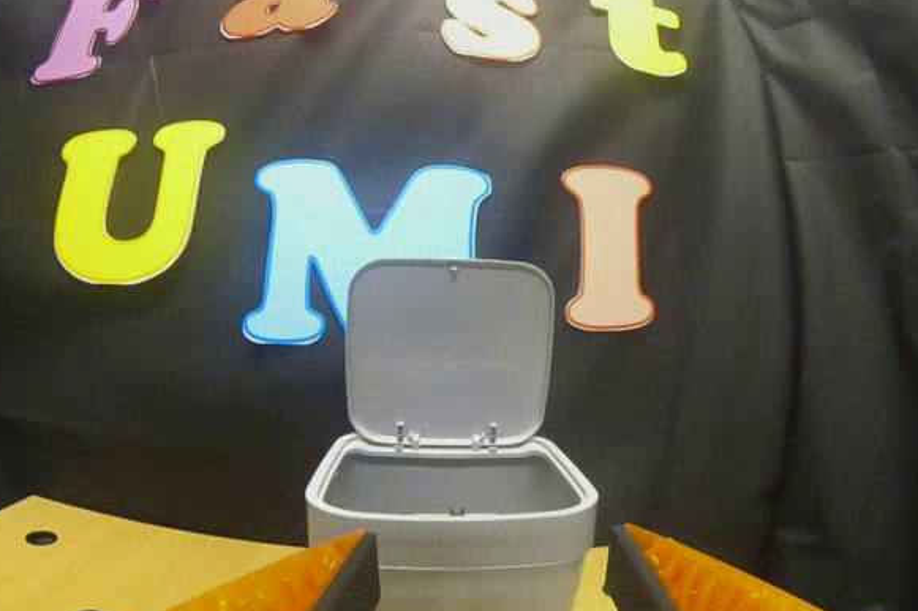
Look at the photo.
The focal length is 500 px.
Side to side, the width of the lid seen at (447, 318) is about 20.1 cm.
